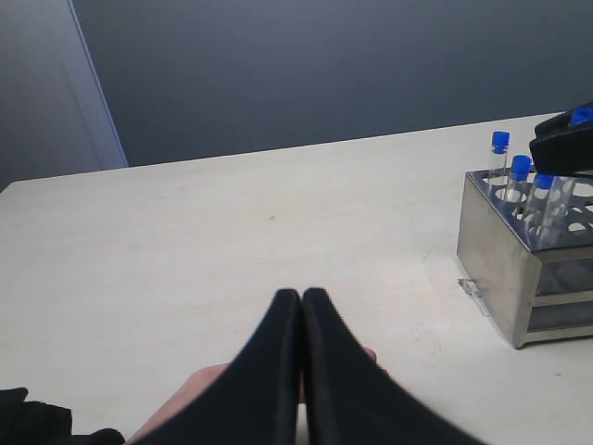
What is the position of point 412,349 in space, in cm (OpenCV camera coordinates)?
(9.3, 11.6, 36.3)

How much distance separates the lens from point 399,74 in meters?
0.971

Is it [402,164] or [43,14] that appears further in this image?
[43,14]

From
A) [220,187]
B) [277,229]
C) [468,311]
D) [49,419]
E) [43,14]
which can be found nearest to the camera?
[49,419]

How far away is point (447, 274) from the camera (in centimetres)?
43.5

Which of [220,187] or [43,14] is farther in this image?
[43,14]

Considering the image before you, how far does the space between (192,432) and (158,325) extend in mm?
381

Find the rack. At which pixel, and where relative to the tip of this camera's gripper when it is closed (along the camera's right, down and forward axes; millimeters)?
[505, 251], offset (157, 6, 226)

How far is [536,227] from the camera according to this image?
332mm

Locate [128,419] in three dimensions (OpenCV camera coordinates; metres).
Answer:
(-0.122, 0.159, 0.337)

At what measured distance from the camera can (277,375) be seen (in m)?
0.077

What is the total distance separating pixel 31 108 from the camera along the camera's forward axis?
94.4cm

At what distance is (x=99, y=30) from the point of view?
89.1cm

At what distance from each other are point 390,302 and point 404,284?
3.0 centimetres

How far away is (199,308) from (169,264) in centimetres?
8.8

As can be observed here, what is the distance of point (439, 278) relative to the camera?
431 millimetres

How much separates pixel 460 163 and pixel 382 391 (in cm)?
61.1

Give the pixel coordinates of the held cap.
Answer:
(583, 115)

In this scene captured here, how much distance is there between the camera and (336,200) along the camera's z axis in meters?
0.578
